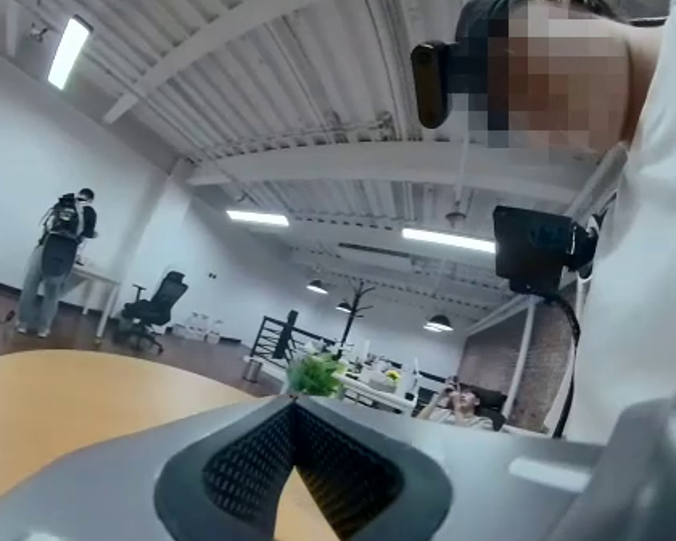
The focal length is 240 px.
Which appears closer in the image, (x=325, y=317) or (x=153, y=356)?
(x=153, y=356)

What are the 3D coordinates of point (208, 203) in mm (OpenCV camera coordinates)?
(-2642, -1426, 4469)

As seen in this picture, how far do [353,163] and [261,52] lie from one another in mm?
1402

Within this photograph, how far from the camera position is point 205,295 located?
481.3cm

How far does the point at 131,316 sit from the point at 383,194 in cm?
406.8

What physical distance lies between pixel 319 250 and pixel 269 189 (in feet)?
6.088

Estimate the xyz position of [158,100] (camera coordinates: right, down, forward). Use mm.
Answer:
(-2260, -2326, 2281)

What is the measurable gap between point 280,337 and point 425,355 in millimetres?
3344

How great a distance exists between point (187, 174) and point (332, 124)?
2973 mm

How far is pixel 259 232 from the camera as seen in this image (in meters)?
5.949

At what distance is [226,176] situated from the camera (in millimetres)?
3125

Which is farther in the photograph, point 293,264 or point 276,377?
point 293,264

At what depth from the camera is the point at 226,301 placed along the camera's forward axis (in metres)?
5.384

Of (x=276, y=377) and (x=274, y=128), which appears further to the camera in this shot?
(x=276, y=377)

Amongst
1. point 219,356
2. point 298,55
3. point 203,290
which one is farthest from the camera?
point 203,290

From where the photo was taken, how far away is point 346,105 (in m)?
2.148

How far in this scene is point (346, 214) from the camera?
4366 mm

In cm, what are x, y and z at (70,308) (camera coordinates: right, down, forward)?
(-394.8, 56.7, 226.3)

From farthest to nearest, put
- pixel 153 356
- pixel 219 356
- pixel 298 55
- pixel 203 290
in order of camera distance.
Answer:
pixel 203 290
pixel 219 356
pixel 153 356
pixel 298 55

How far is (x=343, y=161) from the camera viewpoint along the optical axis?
2.548 metres

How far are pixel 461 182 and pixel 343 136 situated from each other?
134.0 cm

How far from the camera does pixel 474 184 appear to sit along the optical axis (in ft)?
7.079

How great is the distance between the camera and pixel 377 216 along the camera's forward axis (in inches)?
161.39
